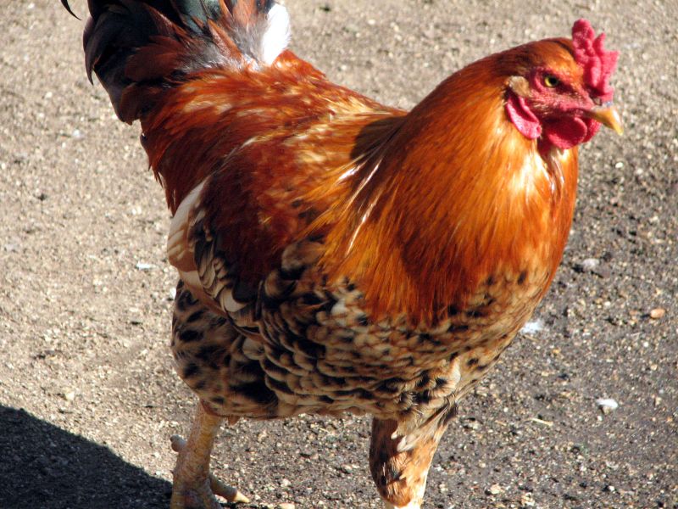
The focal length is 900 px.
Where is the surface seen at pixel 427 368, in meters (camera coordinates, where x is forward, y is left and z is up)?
(2.89, -0.28, -0.37)

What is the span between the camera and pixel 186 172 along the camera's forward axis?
3.59 meters

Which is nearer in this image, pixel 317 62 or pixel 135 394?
pixel 135 394

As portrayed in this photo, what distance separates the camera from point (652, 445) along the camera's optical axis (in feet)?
13.4

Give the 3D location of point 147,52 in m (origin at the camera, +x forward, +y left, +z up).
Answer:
(3.85, 0.82, 0.86)

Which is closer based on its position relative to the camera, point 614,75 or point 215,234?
point 215,234

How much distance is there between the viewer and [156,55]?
381cm

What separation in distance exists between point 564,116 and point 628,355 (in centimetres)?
236

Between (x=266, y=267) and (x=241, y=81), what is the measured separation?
3.49 ft

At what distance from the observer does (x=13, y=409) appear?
397cm

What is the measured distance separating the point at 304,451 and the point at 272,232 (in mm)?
1514

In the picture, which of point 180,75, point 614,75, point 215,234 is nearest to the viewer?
point 215,234

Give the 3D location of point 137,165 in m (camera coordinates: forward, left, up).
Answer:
(5.71, 1.28, 0.57)

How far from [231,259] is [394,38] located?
4276 mm

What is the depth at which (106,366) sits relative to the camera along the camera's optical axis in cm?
437

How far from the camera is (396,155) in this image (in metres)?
2.71

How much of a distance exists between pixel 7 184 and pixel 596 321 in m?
3.53

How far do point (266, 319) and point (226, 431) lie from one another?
60.1 inches

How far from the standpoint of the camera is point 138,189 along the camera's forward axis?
18.1ft

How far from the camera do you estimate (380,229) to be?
2.74m

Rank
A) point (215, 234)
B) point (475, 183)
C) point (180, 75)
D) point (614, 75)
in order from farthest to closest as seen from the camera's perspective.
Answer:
1. point (614, 75)
2. point (180, 75)
3. point (215, 234)
4. point (475, 183)

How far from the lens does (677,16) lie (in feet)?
23.0

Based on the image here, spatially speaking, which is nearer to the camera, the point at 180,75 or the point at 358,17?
the point at 180,75
